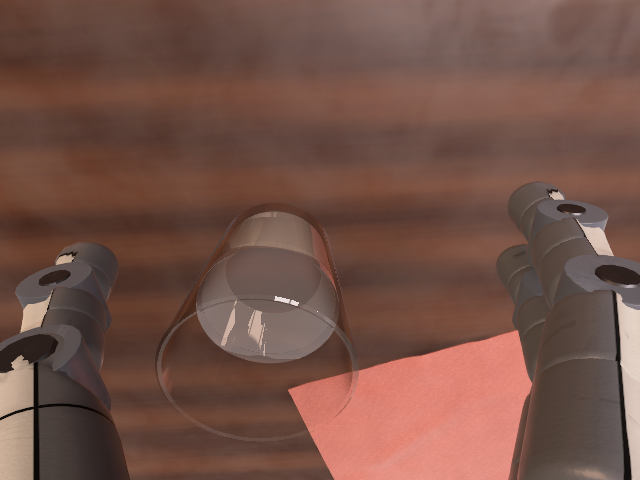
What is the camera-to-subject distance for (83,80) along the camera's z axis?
17.6 centimetres

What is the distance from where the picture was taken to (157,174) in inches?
7.78

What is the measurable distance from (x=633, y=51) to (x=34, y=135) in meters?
0.296

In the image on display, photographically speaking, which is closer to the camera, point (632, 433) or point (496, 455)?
point (632, 433)

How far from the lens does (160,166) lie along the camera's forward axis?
19.6 centimetres

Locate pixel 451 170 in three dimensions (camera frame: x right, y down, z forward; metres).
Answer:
(0.071, -0.038, 0.201)

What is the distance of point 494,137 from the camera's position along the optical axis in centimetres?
19.4

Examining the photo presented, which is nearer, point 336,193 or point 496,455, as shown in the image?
point 336,193

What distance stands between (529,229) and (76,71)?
0.202m

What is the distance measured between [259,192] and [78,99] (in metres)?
0.097

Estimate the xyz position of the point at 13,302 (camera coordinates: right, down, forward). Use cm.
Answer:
(-19.1, 3.9, 23.2)

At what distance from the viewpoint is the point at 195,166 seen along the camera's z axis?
0.644ft

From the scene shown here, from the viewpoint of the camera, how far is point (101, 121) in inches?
7.27

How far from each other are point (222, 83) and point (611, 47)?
0.186 metres

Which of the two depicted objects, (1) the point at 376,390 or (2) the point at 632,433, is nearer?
(2) the point at 632,433

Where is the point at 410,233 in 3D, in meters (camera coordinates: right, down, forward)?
(0.053, -0.004, 0.218)

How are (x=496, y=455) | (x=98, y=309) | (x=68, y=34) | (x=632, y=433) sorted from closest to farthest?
1. (x=632, y=433)
2. (x=98, y=309)
3. (x=68, y=34)
4. (x=496, y=455)

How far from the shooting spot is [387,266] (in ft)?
0.749

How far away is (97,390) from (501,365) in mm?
266

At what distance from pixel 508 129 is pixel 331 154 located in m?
0.092

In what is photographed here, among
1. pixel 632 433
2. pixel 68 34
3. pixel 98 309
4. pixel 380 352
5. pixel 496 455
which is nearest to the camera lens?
pixel 632 433

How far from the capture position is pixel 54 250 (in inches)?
8.52

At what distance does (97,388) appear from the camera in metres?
0.081
